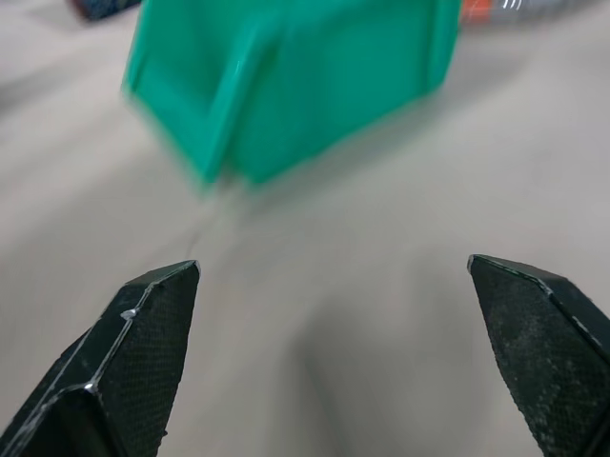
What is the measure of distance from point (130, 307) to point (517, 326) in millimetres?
78

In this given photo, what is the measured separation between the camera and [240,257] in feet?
0.54

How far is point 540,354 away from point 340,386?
6.2cm

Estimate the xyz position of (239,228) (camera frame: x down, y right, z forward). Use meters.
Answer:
(-0.001, -0.028, 0.178)

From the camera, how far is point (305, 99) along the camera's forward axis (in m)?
0.16

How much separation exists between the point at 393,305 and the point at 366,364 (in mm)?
23

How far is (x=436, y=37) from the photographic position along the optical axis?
7.06 inches

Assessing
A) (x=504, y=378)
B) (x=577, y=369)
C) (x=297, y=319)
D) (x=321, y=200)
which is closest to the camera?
(x=577, y=369)

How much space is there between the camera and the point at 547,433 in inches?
2.72

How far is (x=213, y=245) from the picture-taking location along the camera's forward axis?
6.83 inches

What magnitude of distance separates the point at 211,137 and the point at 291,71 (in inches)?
1.63

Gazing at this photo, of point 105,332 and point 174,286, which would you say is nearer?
point 105,332

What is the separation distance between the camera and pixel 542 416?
0.07 metres

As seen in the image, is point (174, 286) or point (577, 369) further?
point (174, 286)

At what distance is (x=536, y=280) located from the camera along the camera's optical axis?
2.90 inches

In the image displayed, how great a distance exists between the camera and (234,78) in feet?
0.46

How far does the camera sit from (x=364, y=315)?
0.432 feet

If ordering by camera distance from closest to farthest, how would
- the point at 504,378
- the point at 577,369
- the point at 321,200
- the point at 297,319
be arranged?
1. the point at 577,369
2. the point at 504,378
3. the point at 297,319
4. the point at 321,200

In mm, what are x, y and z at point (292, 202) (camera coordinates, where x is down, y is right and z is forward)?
(-14, -3, 183)

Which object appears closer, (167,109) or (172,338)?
(172,338)

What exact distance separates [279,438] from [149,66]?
0.19m

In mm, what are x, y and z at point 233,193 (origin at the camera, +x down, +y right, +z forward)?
(-19, -34, 196)
